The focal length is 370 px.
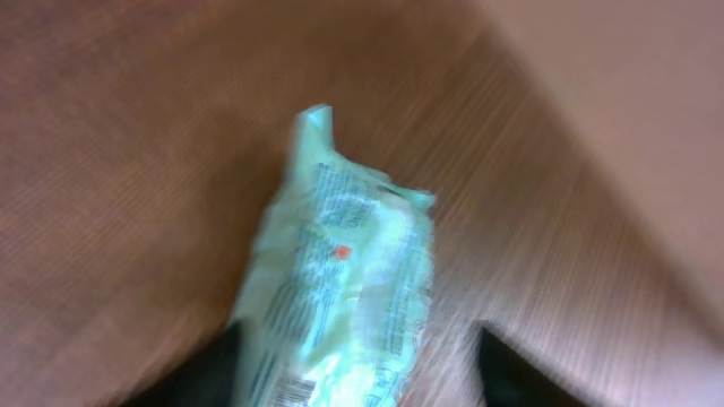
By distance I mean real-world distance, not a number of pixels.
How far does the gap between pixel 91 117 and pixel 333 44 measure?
11.8 cm

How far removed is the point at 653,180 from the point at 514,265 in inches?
6.66

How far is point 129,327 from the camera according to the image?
5.11 inches

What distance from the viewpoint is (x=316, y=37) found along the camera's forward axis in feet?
0.629

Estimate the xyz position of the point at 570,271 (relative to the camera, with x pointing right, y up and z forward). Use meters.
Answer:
(0.151, -0.050, 0.260)

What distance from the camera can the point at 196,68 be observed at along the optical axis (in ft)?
0.521

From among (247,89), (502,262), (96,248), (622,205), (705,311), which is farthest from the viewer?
(705,311)

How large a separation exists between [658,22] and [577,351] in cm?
21.9

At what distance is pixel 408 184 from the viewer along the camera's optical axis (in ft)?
0.665

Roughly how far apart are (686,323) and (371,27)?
1.231 feet

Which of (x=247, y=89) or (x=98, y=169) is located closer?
(x=98, y=169)

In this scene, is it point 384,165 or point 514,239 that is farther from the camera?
point 514,239

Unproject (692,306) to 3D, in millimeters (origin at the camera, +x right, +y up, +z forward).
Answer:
(312, -98, 340)

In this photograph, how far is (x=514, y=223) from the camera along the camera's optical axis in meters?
0.239

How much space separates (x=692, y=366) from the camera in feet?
1.045

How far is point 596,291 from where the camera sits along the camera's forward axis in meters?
0.271

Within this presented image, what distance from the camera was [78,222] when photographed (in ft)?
0.422

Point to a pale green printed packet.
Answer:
(339,271)
